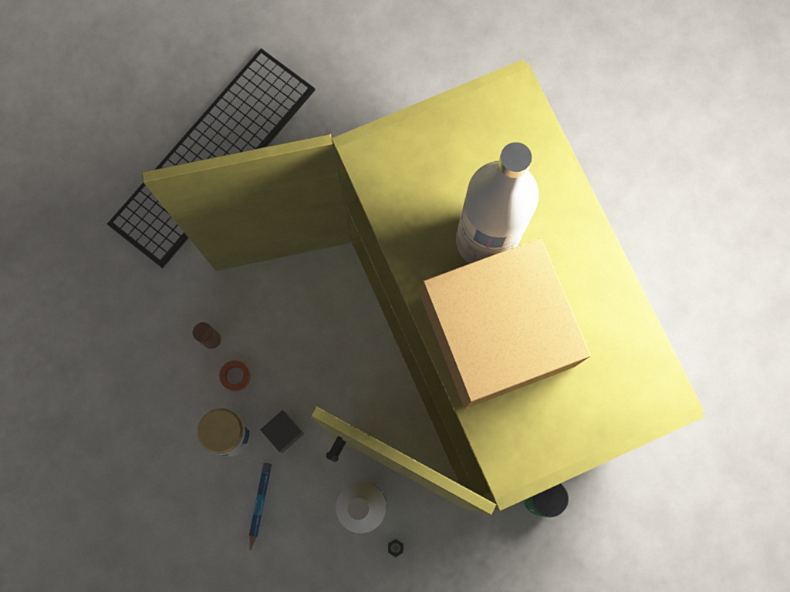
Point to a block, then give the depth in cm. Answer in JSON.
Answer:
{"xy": [281, 432], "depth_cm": 159.5}

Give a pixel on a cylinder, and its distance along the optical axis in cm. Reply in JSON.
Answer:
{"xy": [207, 335], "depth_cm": 159.7}

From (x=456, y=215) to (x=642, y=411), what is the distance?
332 mm

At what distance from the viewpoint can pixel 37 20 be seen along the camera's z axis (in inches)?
70.84

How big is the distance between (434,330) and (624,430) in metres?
0.259

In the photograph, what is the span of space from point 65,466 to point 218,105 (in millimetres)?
697

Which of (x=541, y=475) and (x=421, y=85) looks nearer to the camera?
(x=541, y=475)

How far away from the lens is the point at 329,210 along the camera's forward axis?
1492mm

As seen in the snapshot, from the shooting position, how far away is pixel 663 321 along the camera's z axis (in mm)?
1683

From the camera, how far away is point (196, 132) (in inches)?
68.35

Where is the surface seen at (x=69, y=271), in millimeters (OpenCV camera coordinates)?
(-583, -43, 1701)

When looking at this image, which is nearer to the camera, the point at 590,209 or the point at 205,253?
the point at 590,209

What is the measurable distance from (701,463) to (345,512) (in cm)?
64.4

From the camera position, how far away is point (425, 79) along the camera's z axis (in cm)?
177.6

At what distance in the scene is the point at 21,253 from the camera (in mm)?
1708

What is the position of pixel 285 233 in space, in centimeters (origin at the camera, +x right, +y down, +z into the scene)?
(-18.1, -10.2, 156.6)

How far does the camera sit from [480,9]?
71.02 inches

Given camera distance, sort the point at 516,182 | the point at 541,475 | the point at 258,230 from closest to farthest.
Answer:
the point at 516,182 → the point at 541,475 → the point at 258,230

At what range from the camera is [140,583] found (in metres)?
1.593
